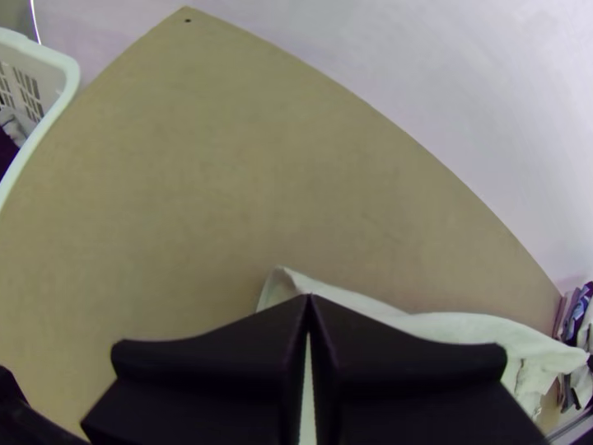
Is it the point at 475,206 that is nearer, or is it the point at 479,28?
the point at 479,28

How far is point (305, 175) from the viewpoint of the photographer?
0.799ft

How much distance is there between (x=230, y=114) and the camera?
0.23m

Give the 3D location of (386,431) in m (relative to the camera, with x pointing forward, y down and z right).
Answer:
(0.032, 0.030, 0.013)

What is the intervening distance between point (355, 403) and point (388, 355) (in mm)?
12

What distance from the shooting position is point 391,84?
0.33 m

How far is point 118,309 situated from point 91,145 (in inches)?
4.95

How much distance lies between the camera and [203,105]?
0.22 m

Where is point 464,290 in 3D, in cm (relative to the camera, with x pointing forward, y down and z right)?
(29.7, 8.3, 20.5)

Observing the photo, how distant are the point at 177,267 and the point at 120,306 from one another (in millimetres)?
50

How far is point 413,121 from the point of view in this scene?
35.9 cm

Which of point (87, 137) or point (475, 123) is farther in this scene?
point (475, 123)

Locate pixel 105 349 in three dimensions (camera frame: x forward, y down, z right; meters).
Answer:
(0.145, 0.084, -0.129)

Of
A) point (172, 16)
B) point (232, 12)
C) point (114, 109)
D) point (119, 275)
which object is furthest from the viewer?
point (232, 12)

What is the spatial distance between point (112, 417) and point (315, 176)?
23.4 centimetres

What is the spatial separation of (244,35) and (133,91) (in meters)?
0.14

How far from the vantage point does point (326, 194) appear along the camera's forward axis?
248 millimetres

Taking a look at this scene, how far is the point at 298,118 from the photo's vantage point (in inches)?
10.17

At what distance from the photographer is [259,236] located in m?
0.21

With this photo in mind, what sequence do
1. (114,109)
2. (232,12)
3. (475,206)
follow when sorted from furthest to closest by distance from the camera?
(475,206) > (232,12) > (114,109)

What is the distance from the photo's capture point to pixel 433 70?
283 mm

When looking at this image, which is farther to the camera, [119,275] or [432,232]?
[432,232]

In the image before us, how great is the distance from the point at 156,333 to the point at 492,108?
0.43m
